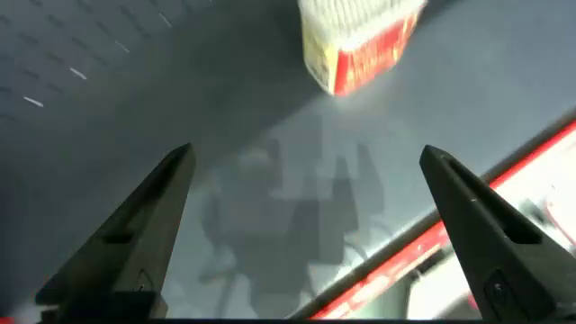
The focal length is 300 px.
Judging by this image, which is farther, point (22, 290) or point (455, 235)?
point (22, 290)

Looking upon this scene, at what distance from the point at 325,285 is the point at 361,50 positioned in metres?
0.175

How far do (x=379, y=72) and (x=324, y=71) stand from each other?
6.0cm

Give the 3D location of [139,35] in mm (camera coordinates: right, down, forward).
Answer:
(-147, -131, 295)

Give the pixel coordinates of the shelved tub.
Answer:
(355, 45)

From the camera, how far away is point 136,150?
288mm

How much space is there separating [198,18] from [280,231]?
0.231 metres

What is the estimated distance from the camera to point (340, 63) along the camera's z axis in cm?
21.9

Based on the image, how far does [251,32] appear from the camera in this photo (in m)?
0.306

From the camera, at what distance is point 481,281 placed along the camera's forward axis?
0.094 m

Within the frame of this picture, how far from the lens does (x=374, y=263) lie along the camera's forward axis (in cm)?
22.6

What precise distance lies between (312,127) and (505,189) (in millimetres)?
157

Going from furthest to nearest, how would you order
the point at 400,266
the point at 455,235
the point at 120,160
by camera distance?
the point at 120,160
the point at 400,266
the point at 455,235

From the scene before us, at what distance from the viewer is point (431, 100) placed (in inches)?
10.24

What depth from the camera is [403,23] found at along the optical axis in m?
0.215

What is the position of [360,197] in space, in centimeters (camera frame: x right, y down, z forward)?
(5.9, 2.4, 24.2)

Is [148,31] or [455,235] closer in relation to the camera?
[455,235]

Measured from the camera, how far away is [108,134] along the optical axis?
0.296 meters
